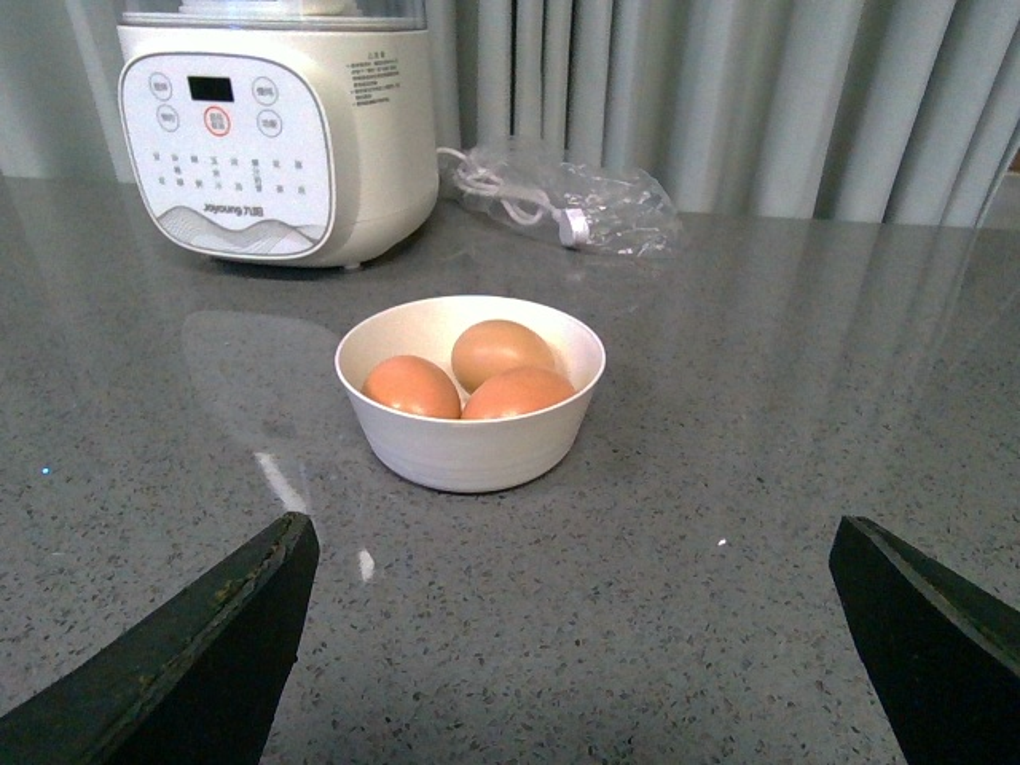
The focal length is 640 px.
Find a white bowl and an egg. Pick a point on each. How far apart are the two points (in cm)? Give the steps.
White bowl: pixel (451, 455), depth ≈ 25.0 cm
Egg: pixel (408, 383), depth ≈ 27.1 cm
Gap across the image ≈ 3.5 cm
Depth gap = 27.1 - 25.0 = 2.1 cm
Distance = √(gap across the image² + depth gap²) = √(3.5² + 2.1²) = 4.1 cm
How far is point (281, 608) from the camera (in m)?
0.09
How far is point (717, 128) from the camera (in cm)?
64.6
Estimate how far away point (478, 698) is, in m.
0.19
